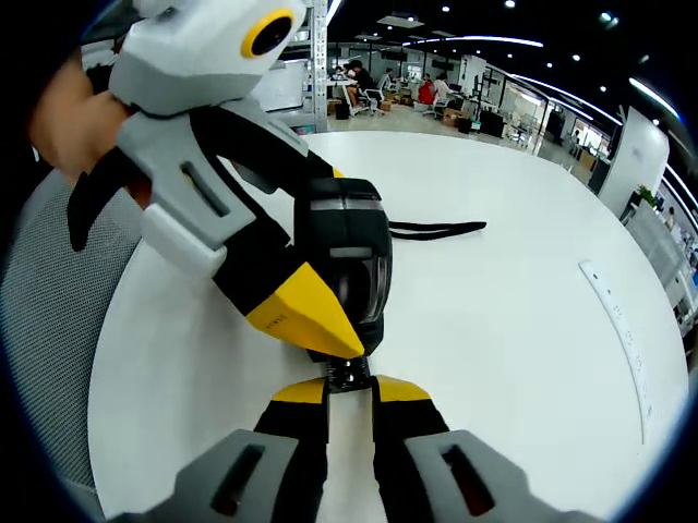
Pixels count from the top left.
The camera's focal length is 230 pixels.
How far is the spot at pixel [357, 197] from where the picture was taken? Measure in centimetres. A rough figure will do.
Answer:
10 centimetres
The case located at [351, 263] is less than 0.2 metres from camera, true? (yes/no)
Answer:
yes
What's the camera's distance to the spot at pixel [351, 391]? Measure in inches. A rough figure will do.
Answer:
5 inches
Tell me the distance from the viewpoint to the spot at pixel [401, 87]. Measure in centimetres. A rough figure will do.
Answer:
397 centimetres
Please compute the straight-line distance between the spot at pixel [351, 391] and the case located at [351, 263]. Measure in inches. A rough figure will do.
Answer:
3 inches
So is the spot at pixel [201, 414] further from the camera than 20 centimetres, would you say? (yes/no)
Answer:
no
